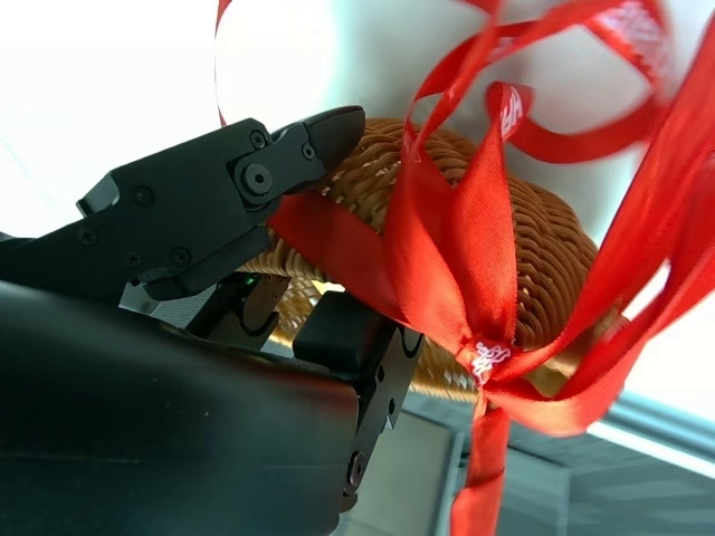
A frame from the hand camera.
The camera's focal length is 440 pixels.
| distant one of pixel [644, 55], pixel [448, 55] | Pixel [448, 55]. |
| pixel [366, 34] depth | 17.9 cm. |
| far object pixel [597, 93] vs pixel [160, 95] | Pixel [160, 95]. |
